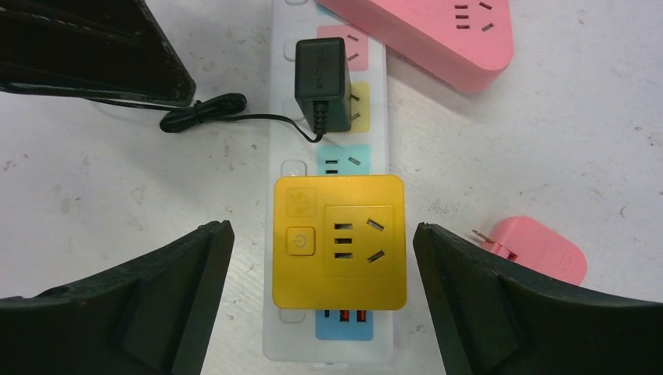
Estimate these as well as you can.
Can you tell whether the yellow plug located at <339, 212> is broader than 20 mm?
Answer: yep
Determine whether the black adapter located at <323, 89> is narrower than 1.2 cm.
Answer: nope
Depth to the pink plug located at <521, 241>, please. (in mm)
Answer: 212 mm
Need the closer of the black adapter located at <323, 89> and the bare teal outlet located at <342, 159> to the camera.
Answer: the black adapter
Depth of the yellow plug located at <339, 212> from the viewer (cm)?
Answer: 15.1 cm
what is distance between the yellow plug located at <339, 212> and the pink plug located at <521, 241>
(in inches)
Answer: 5.3 in
